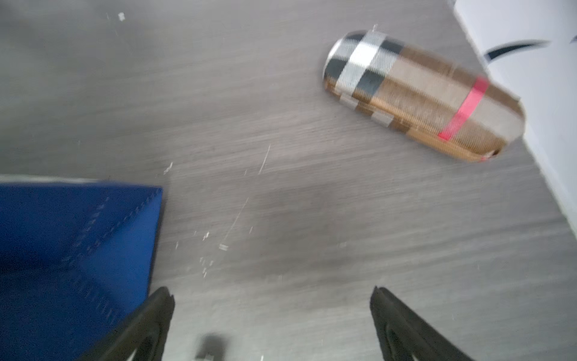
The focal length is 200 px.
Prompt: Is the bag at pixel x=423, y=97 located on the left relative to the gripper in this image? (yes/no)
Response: no

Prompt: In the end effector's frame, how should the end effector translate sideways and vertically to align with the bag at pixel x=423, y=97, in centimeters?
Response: You'd move 11.5 centimeters right and 7.3 centimeters up.

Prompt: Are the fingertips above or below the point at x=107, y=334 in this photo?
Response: In the photo, the fingertips are above the point at x=107, y=334.

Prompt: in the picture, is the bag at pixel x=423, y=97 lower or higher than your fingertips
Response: The bag at pixel x=423, y=97 is higher in the picture.

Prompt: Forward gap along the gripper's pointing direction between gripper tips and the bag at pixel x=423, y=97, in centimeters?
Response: Close to 11.1 centimeters.

